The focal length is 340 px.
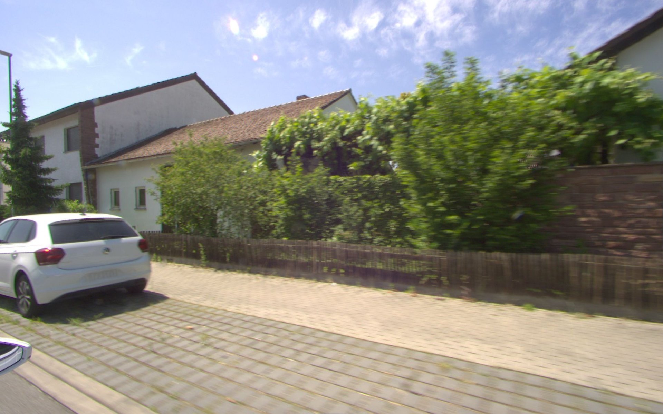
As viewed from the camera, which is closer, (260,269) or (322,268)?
(322,268)

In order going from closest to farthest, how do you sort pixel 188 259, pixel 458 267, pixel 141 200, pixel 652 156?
pixel 458 267, pixel 652 156, pixel 188 259, pixel 141 200

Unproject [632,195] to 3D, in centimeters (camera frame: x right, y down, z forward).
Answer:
(502, -28, 566)

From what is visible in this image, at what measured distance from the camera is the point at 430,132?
5675mm

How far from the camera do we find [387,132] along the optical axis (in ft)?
26.2

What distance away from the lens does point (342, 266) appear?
654cm

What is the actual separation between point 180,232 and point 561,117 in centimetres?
897

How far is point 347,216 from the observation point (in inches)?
331

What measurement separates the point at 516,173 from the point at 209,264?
279 inches

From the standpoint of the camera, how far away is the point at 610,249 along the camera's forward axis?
5.91 metres

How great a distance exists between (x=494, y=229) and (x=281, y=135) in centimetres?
606

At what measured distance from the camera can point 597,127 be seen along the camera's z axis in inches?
244

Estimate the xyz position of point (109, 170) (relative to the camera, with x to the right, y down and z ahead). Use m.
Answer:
(-10.93, -2.04, 16.70)

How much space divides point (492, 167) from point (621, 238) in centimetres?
287

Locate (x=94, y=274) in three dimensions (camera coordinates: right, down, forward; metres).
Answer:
(-3.55, 0.88, 5.06)

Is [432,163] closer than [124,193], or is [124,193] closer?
[432,163]

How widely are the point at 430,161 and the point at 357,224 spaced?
2.46 m

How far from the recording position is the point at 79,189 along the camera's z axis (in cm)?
1878

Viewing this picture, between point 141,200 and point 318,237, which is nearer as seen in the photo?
point 318,237

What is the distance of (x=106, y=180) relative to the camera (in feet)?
55.3

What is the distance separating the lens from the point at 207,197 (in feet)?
29.3

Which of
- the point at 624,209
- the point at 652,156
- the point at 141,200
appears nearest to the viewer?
the point at 624,209

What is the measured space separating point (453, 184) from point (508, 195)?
33.2 inches
